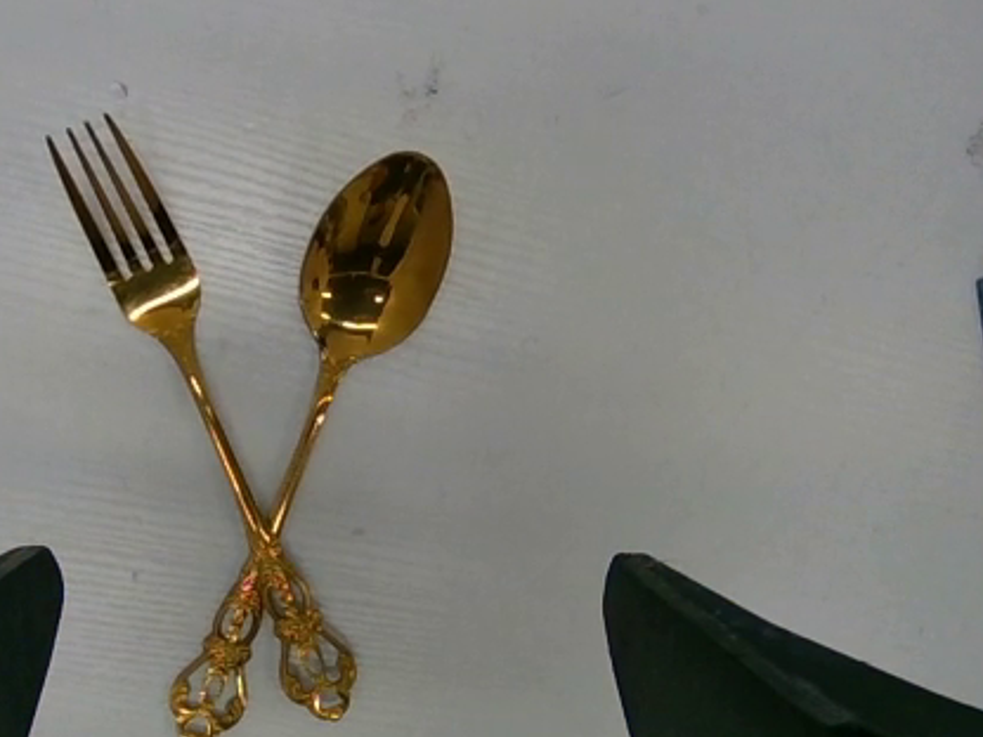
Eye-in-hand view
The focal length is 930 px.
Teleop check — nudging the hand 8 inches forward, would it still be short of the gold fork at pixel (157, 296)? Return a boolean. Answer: false
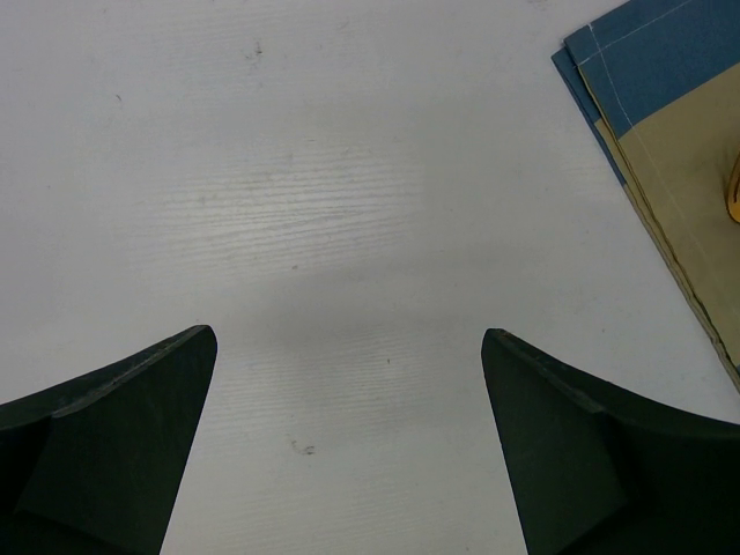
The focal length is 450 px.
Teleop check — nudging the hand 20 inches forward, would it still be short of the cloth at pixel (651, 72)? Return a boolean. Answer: false
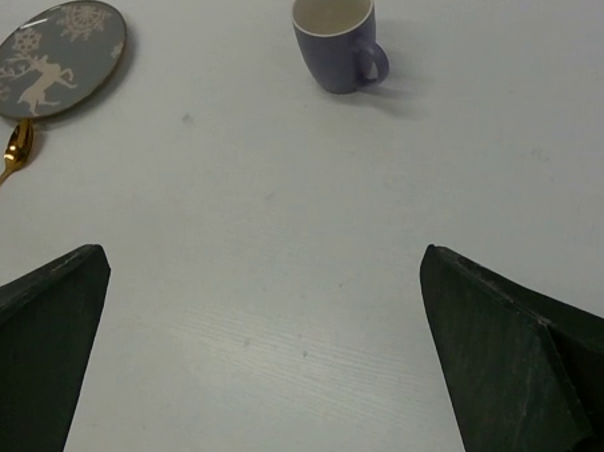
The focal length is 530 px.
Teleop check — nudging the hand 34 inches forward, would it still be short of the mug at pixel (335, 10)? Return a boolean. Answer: false
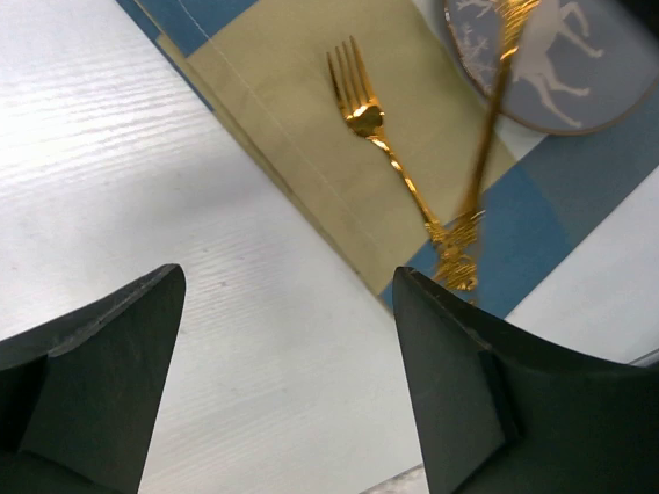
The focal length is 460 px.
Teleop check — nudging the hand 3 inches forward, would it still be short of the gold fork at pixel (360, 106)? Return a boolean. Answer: true
